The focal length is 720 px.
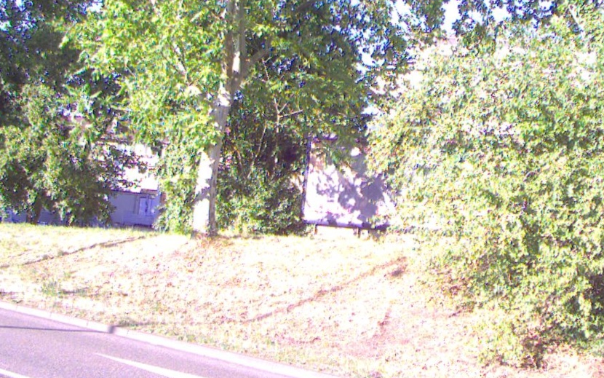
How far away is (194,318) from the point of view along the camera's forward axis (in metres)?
13.7

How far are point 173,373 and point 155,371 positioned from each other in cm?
24

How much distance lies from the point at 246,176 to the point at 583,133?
15014mm

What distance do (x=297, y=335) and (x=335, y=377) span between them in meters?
3.25

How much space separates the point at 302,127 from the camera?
25.3m

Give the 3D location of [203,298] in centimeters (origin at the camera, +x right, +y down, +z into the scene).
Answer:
(-210, 224, 1525)

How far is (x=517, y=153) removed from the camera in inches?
532

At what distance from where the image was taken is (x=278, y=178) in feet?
82.1

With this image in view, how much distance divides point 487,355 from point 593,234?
2422 millimetres

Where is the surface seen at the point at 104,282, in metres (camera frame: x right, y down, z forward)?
(-4.52, 2.08, 16.49)

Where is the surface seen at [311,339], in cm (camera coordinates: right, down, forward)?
(16, 257, 1255)

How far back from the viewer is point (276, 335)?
1269 cm

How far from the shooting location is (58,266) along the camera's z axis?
60.4ft

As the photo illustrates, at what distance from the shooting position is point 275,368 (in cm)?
1011

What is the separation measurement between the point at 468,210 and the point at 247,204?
42.5 feet

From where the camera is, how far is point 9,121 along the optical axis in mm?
32312

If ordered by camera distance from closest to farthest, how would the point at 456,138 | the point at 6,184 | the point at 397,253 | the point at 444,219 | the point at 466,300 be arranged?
the point at 444,219 < the point at 456,138 < the point at 466,300 < the point at 397,253 < the point at 6,184

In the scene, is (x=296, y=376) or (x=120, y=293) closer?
(x=296, y=376)

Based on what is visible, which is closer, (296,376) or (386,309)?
(296,376)

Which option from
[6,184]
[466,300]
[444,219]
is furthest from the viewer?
[6,184]

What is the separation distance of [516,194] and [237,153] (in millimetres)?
18121

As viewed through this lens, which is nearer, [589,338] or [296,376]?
[296,376]

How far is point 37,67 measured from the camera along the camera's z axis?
32189mm
